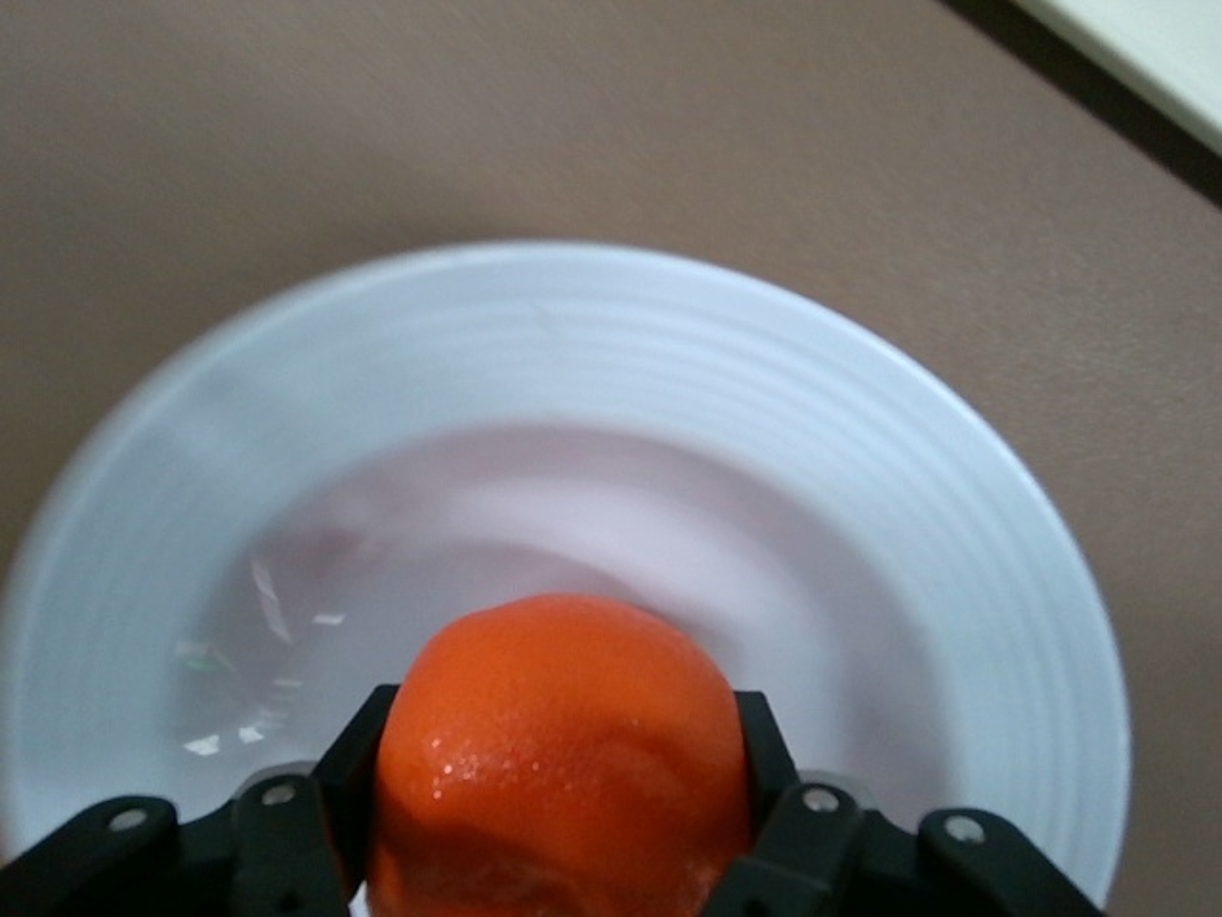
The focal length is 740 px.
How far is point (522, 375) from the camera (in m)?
0.150
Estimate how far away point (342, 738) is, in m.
0.133
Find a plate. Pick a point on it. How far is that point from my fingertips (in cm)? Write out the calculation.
Where the fingertips would meet: pixel (570, 746), depth: about 16.4 cm
Plate: pixel (440, 434), depth: about 15.4 cm
Ahead = object depth - fingertip depth = 15.4 - 16.4 = -1.0 cm
Right of the fingertips: about -2.6 cm
Down from the fingertips: about -6.9 cm
Distance = sqrt(ahead^2 + right^2 + down^2) = sqrt((-1.0)^2 + (-2.6)^2 + (-6.9)^2) = 7.4 cm
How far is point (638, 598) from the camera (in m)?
0.164
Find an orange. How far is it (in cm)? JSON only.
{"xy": [562, 765], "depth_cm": 10.7}
